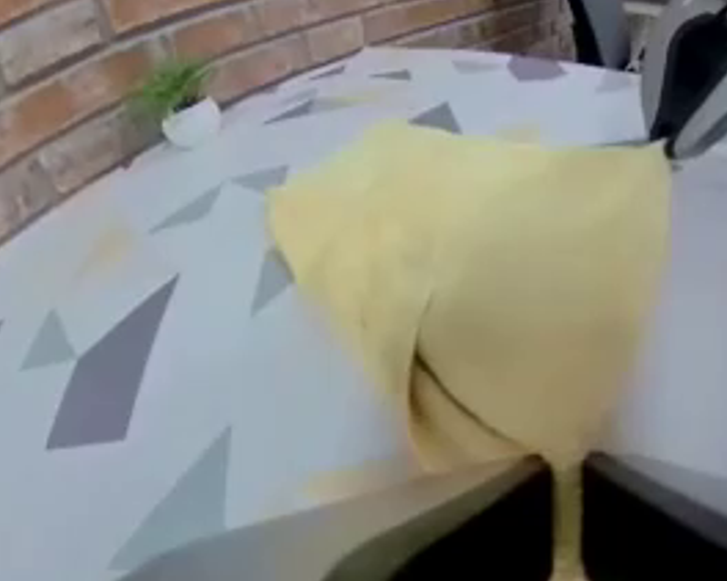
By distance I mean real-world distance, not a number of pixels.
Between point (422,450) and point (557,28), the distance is 129.2 centimetres.
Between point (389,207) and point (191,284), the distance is 13.5 centimetres.
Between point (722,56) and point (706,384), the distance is 21.9 centimetres.
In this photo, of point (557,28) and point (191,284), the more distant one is point (557,28).
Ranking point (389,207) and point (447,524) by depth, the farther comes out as point (389,207).
